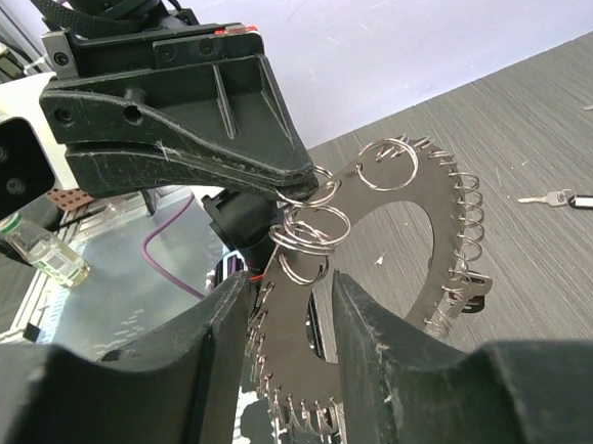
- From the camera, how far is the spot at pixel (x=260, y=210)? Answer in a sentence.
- That's 0.512 m.
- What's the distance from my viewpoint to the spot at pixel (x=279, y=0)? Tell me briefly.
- 0.659 m or so.
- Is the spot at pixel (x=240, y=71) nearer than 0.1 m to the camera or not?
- No
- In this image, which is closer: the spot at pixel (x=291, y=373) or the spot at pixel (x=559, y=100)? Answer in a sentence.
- The spot at pixel (x=291, y=373) is closest.
